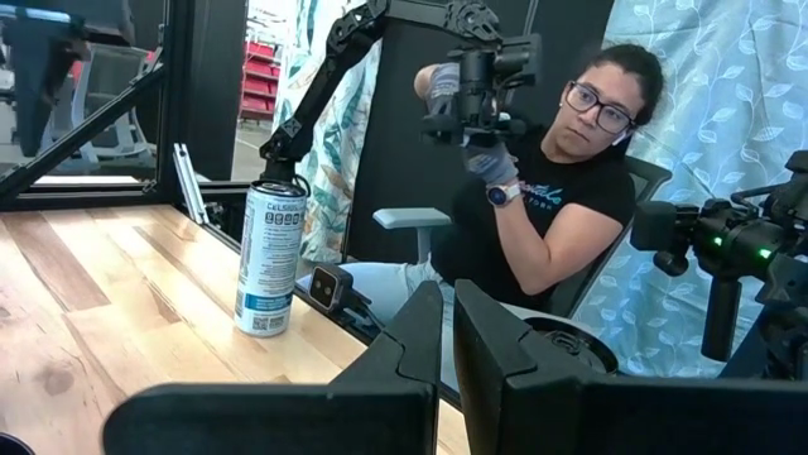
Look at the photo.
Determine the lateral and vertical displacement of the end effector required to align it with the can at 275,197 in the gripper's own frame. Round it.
left 0.14 metres, down 0.05 metres
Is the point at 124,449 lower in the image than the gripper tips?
yes
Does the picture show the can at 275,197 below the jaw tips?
no
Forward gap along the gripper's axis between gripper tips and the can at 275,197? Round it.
about 0.28 metres
